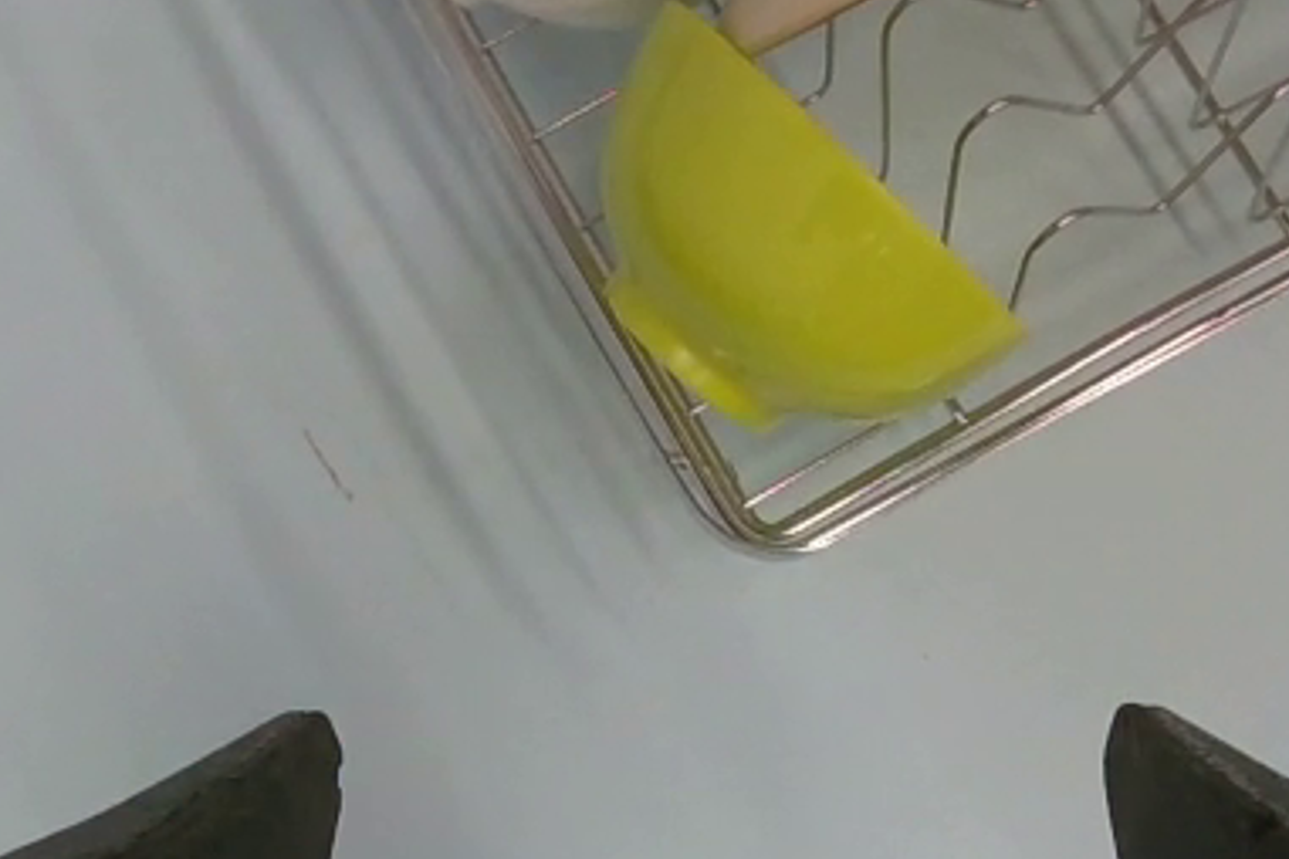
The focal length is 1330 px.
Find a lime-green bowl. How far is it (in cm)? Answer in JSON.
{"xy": [793, 255], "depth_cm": 26.6}
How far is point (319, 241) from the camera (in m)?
0.383
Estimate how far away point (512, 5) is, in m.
0.311
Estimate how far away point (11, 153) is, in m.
0.383
